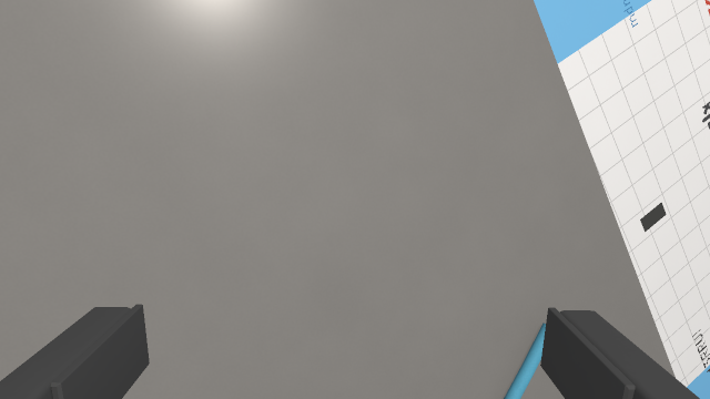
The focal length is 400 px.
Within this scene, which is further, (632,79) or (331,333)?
(632,79)

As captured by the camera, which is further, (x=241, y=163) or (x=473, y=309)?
(x=473, y=309)

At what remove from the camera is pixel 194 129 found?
13.0cm

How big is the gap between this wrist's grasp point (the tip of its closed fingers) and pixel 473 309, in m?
0.084

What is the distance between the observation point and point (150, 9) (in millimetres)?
123

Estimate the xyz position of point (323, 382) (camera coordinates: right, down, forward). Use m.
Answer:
(-0.012, 0.070, 0.153)

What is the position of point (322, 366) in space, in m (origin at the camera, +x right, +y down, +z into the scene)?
(-0.012, 0.063, 0.152)

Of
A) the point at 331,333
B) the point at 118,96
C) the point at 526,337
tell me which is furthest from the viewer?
the point at 526,337

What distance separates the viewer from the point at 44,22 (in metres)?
0.116

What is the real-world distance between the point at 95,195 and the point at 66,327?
43 mm

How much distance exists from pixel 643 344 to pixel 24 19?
0.281 meters

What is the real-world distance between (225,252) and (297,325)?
38mm

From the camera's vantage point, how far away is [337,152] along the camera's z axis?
5.69 inches

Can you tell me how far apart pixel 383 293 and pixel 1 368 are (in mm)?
124

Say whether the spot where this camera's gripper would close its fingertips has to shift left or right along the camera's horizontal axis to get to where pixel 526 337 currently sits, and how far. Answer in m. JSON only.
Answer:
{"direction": "right", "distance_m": 0.078}

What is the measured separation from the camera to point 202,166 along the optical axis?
13.2cm

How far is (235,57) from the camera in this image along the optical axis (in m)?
0.131

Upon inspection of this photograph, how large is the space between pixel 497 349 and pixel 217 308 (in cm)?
11.8

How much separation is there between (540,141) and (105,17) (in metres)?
0.163

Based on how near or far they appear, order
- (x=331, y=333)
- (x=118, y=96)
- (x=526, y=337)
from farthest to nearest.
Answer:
1. (x=526, y=337)
2. (x=331, y=333)
3. (x=118, y=96)

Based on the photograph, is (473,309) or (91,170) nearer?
(91,170)

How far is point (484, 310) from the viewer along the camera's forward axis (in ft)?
0.559

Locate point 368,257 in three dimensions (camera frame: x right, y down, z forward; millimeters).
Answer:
(5, 22, 152)

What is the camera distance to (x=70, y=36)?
118 millimetres

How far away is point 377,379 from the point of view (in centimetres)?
15.9

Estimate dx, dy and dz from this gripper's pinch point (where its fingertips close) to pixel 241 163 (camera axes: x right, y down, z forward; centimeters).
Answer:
(-3.6, -4.7, 3.2)
